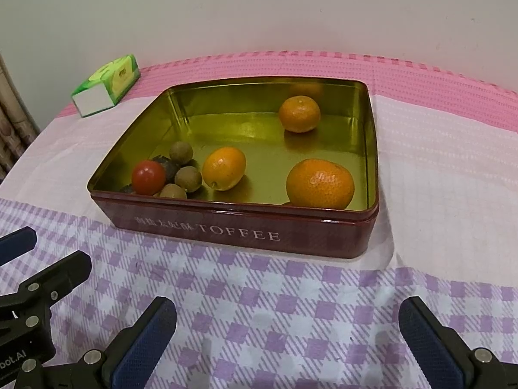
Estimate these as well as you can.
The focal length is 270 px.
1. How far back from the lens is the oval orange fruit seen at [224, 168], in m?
0.21 meters or so.
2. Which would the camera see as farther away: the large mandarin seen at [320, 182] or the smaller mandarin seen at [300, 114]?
The smaller mandarin is the more distant one.
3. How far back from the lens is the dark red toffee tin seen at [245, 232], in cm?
Maybe 18 centimeters.
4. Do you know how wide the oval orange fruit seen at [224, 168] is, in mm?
Roughly 40 millimeters.
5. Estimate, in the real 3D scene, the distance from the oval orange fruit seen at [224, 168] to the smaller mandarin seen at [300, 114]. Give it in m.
It's about 0.10 meters.
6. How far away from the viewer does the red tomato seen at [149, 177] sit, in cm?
That's 20 centimeters.
